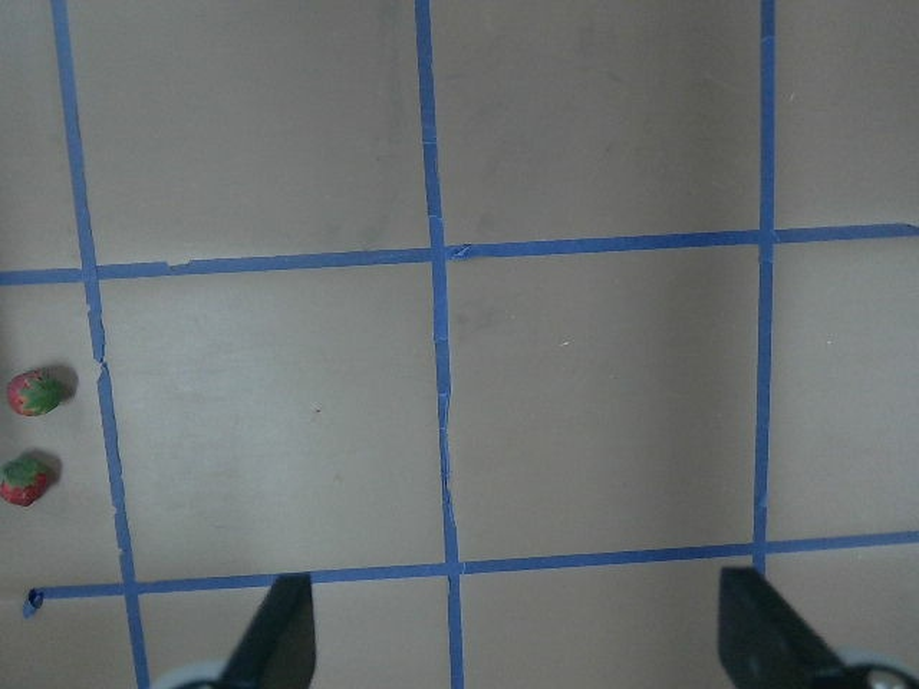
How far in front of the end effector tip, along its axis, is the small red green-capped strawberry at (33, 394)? 288 mm
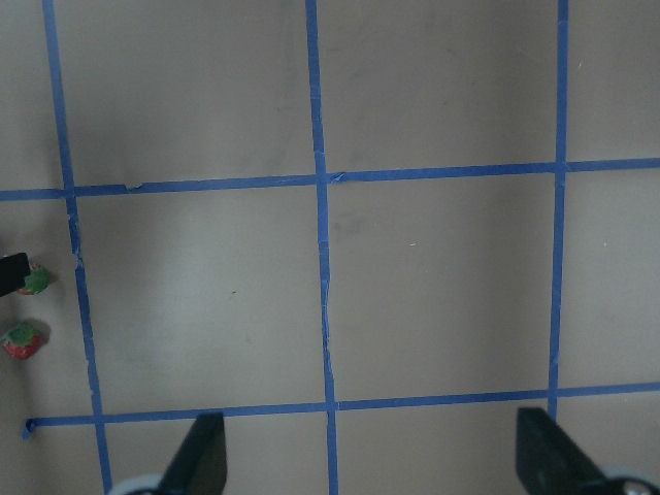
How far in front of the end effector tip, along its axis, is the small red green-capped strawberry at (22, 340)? 299 mm
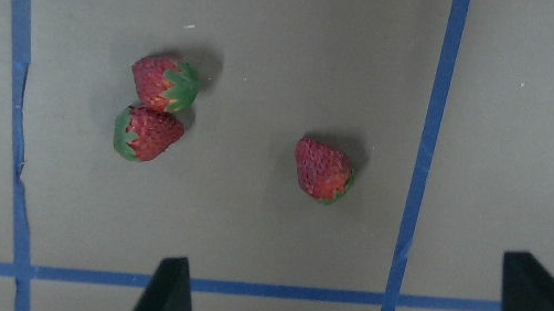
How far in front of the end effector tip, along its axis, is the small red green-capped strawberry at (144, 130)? 112 mm
